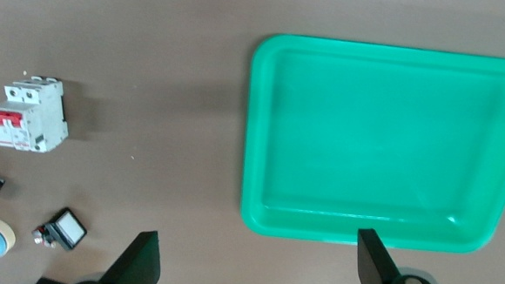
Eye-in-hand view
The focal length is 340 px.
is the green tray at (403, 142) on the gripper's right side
yes
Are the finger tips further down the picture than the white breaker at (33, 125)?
yes
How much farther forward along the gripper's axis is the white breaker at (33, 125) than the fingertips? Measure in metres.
0.203 metres
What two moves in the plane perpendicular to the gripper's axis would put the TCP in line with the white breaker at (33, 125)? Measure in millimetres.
254 millimetres left; 24 millimetres up
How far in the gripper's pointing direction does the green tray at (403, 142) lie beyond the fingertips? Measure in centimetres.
25.7 centimetres
